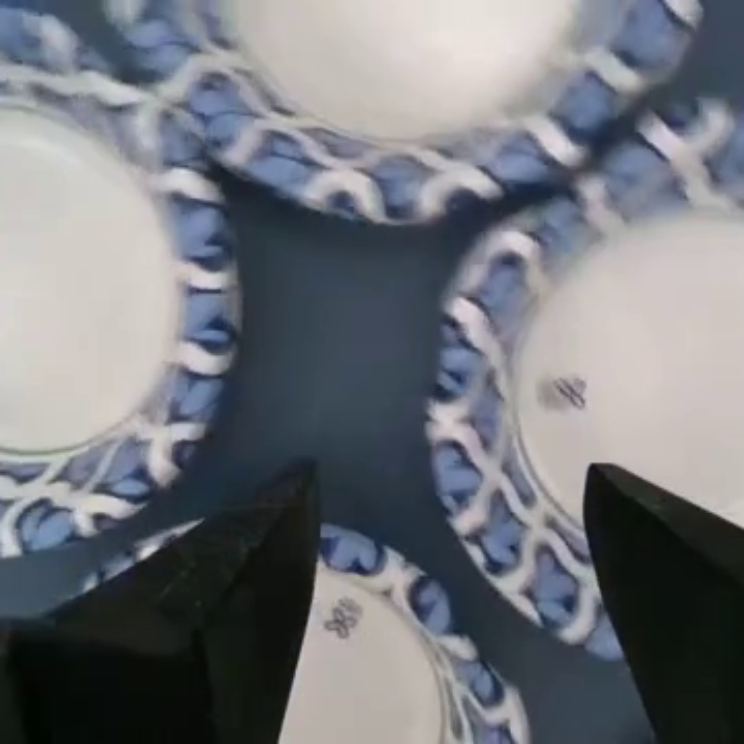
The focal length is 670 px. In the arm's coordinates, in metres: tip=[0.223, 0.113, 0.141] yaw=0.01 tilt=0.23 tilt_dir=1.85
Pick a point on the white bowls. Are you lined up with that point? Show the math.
White bowls: pixel (437, 618)
Where the gripper would land: (444, 394)
Gap right in the picture ≈ -0.001 m
Gap up in the picture ≈ -0.068 m
Picture right, in the arm's axes = (cos(yaw), sin(yaw)) = (cos(0.01), sin(0.01)) = (1.000, 0.010)
Picture up, in the arm's axes = (-sin(yaw), cos(yaw)) = (-0.010, 1.000)
Move = gap right × picture right + gap up × picture up = -0.001 × (1.000, 0.010) + (-0.068) × (-0.010, 1.000) = (0.000, -0.068) m
Goal = tip + move = (0.223, 0.113) + (0.000, -0.068) = (0.223, 0.045) m
Distance to move = √(0.000² + (-0.068)²) = 0.068 m
Lined up (within 0.02 m)? 0.068 ≥ 0.02, so no
